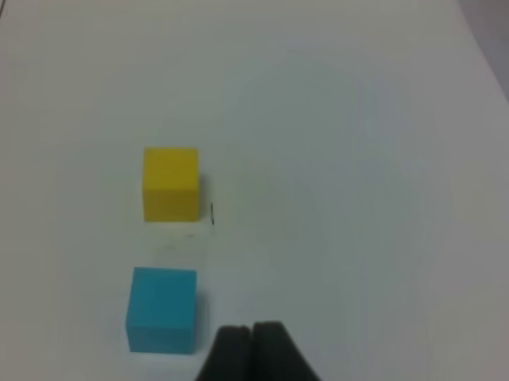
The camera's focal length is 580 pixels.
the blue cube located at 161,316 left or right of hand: Left.
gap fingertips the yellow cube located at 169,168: 30.7 centimeters.
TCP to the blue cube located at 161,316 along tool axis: 19.8 centimeters.
